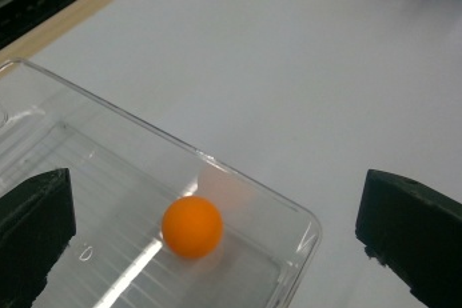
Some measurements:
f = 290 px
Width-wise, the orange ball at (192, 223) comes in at 0.039 metres.
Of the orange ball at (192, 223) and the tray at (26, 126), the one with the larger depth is the tray.
